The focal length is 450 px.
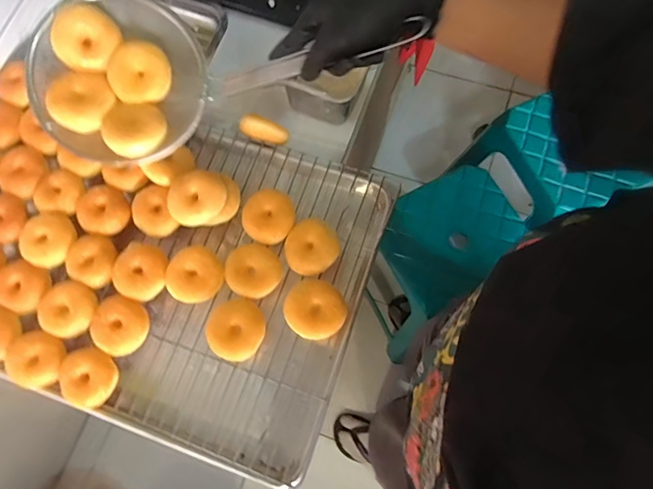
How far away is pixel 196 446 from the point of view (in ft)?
1.732

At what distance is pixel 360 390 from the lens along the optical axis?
1298 millimetres

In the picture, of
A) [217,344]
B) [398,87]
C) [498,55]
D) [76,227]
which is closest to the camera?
[498,55]

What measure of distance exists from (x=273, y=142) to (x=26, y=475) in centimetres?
104.5

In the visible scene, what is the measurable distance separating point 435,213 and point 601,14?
21.88 inches

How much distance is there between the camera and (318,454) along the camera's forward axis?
1271 mm

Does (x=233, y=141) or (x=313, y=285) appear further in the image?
(x=233, y=141)

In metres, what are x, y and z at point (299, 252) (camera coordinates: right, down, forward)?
(-0.033, 0.009, 0.559)

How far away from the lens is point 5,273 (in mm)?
557

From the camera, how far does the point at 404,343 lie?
1.138 meters

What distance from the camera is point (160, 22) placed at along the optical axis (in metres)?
0.513

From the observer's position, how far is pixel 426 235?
89.7 centimetres

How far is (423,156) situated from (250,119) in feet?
3.138

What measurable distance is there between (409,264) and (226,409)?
0.456 meters

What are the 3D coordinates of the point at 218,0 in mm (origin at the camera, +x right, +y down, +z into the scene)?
(-169, -382, 697)

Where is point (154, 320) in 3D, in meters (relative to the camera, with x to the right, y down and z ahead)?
(-0.229, 0.102, 0.593)

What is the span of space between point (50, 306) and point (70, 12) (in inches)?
13.55

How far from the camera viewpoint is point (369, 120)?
1.386 meters

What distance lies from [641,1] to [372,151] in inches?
43.63

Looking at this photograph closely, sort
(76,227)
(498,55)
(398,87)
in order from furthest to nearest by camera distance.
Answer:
(398,87)
(76,227)
(498,55)

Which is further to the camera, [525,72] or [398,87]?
[398,87]

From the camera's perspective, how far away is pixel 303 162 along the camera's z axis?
62.7cm
